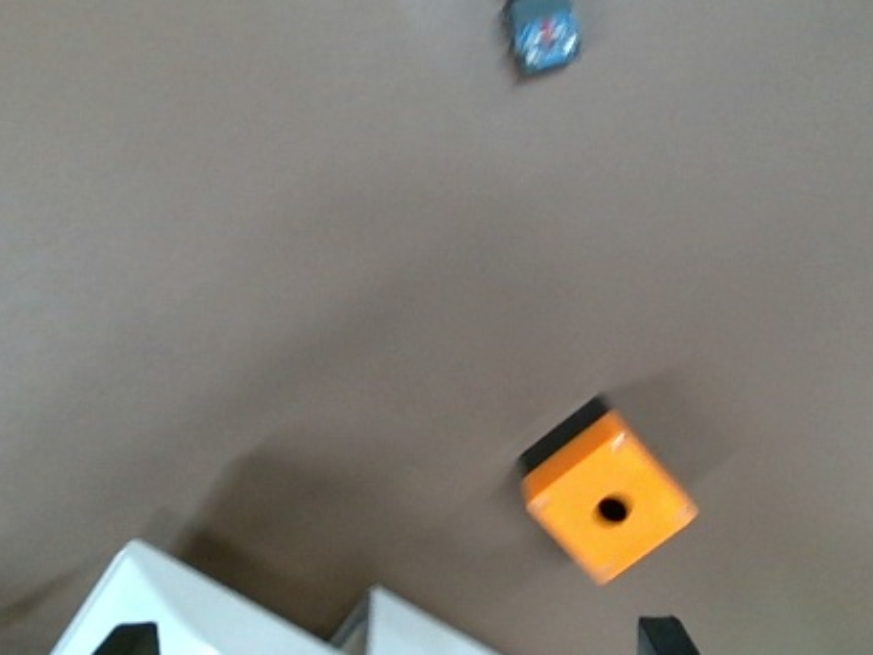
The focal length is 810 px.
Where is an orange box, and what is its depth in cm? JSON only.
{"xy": [599, 492], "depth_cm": 48.9}
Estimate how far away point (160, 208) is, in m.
0.49
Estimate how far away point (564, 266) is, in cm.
50.8
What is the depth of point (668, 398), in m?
0.54
